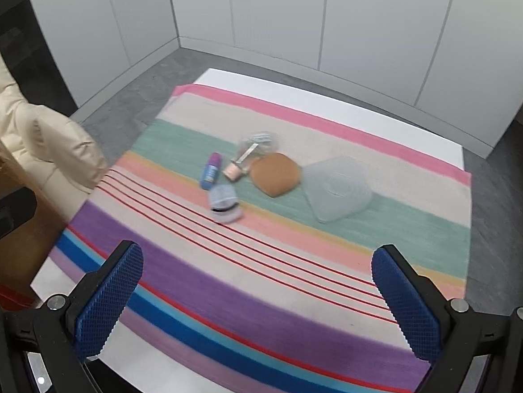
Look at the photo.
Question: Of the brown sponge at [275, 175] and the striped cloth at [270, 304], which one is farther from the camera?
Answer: The brown sponge, by depth.

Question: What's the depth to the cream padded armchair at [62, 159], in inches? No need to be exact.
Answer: I'd estimate 16 inches.

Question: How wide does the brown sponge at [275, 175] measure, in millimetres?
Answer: It's about 64 millimetres across.

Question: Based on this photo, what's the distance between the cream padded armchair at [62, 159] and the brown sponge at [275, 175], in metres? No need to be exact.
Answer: ~0.37 metres

